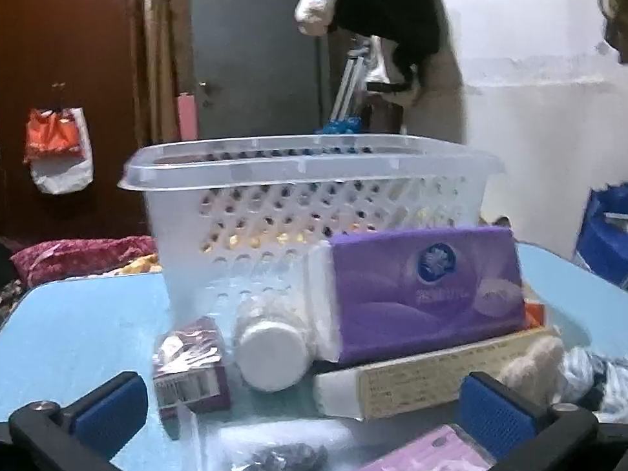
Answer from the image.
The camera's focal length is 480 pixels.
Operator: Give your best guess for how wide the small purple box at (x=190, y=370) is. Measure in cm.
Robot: 3.9 cm.
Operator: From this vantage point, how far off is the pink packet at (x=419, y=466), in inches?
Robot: 6.9 in.
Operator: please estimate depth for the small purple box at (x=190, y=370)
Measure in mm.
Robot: 252 mm.
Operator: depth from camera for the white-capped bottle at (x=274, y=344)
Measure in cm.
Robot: 26.1 cm.
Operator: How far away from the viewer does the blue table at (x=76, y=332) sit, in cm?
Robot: 35.4 cm.
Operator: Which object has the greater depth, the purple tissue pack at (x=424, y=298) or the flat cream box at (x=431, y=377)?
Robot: The purple tissue pack.
